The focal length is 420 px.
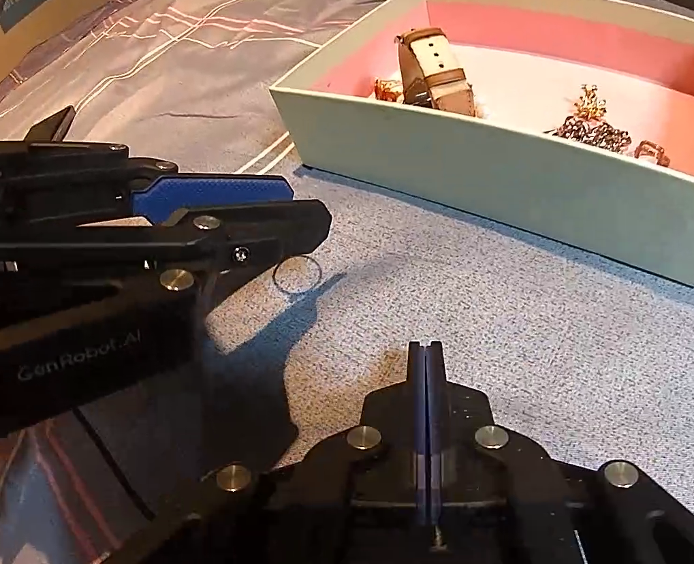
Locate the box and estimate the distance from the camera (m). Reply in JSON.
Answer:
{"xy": [490, 174], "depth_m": 0.140}

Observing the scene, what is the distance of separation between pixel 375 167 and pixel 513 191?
6.5 cm

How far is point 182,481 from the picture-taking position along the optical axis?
0.126 metres

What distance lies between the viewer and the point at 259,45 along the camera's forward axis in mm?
329

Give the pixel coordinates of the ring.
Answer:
[278,276]

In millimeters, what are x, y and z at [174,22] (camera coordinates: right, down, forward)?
(-238, -321, 432)

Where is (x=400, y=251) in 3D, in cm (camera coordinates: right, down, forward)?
(2.1, -1.2, 16.1)

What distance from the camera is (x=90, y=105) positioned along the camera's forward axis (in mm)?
356

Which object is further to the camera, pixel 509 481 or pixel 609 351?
pixel 609 351

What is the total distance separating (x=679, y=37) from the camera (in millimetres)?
146

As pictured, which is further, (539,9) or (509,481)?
(539,9)

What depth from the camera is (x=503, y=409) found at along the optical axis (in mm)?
118

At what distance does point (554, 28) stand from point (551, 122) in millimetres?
77

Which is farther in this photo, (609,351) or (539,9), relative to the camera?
(539,9)

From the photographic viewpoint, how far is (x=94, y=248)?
7.7cm

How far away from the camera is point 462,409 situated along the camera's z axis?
9.4 cm

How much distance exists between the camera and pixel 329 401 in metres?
0.134

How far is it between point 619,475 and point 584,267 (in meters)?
0.094

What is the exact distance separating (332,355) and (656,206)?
118mm
